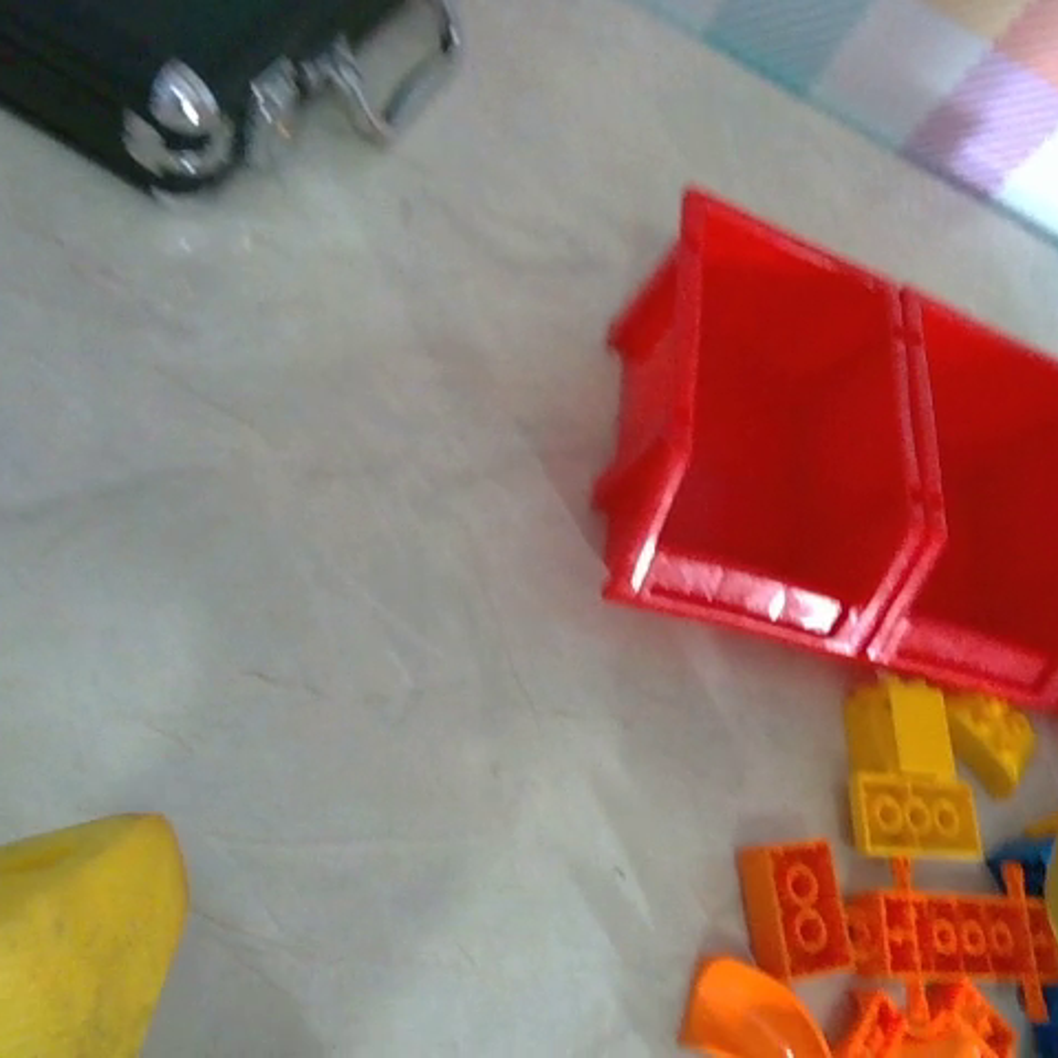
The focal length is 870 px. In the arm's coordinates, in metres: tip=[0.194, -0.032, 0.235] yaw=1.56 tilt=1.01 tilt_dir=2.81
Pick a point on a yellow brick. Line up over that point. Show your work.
Yellow brick: pixel (911, 761)
Going straight down, the gripper lands at: (293, 940)
Gap right in the picture ~ 0.236 m
Gap up in the picture ~ 0.070 m
Picture right, in the arm's axes = (cos(yaw), sin(yaw)) = (cos(1.56), sin(1.56)) = (0.011, 1.000)
Picture up, in the arm's axes = (-sin(yaw), cos(yaw)) = (-1.000, 0.011)
Move = gap right * picture right + gap up * picture up = 0.236 * (0.011, 1.000) + 0.070 * (-1.000, 0.011) = (-0.067, 0.237) m
Goal = tip + move = (0.194, -0.032) + (-0.067, 0.237) = (0.127, 0.205) m
Distance to move = sqrt((-0.067)**2 + 0.237**2) = 0.246 m
Lined up to begin with (within 0.02 m)? 0.246 >= 0.02, so no
